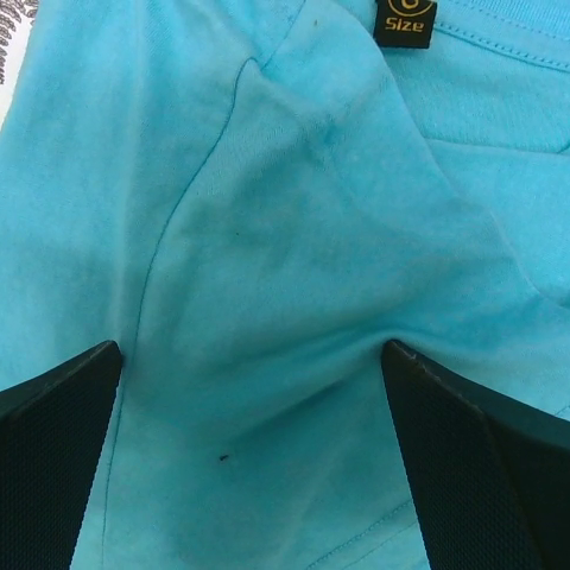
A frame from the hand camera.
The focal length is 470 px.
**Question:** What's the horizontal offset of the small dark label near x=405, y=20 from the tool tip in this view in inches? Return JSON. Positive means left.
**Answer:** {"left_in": -1.8}

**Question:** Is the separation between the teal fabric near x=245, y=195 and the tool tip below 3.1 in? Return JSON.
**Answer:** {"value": true}

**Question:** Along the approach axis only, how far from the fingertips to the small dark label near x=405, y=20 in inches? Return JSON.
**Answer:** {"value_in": 2.6}

